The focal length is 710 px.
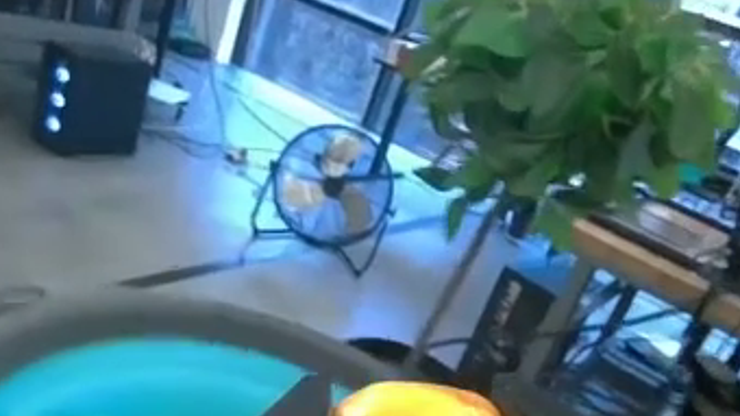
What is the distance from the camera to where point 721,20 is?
3.89 meters

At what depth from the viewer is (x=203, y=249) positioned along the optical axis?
287.2 cm

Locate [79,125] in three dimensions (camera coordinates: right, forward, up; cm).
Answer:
(-135.2, 330.2, 38.0)

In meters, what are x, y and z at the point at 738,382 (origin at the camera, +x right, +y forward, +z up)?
(0.225, 0.424, -0.106)

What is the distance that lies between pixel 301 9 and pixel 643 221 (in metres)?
3.92

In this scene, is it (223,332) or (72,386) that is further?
(223,332)

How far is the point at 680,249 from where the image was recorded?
5.822 ft

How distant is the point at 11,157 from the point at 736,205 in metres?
2.79

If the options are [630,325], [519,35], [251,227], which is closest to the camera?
[519,35]

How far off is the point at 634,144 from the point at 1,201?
2723mm

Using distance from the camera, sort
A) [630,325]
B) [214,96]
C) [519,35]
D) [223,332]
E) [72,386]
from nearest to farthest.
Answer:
[72,386], [223,332], [519,35], [630,325], [214,96]

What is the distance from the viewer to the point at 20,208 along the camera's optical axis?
104.20 inches

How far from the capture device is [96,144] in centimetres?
340.4

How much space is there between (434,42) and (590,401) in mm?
2143

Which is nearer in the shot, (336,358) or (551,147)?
(336,358)

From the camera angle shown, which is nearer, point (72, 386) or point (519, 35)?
point (72, 386)

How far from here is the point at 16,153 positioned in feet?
10.24

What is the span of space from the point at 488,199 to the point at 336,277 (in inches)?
104.01

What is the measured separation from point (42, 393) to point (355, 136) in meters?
3.05

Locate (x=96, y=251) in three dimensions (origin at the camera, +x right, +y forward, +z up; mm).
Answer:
(-996, 2544, -160)

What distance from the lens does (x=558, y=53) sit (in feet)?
1.31

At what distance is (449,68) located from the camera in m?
0.44

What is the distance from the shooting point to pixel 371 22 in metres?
5.14
